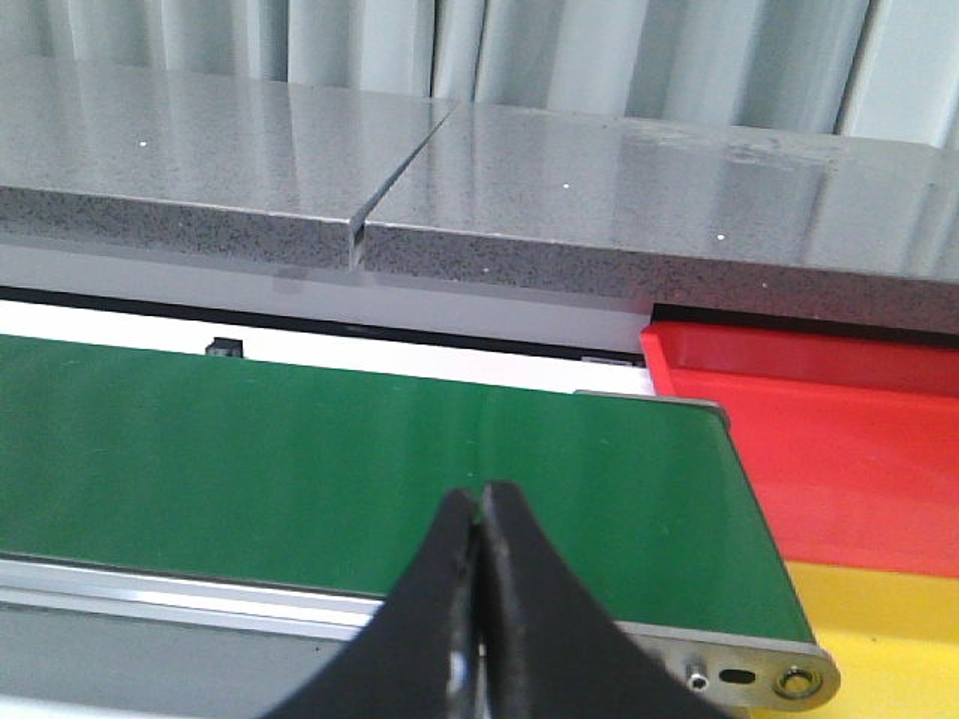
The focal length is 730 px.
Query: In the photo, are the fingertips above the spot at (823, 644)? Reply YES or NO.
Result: YES.
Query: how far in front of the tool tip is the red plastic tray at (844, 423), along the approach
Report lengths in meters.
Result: 0.342 metres.
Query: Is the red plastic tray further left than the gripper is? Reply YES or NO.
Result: NO.
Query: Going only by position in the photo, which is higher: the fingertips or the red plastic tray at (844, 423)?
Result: The red plastic tray at (844, 423).
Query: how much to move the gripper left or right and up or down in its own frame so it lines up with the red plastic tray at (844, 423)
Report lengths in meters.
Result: Right 0.245 metres, down 0.152 metres.
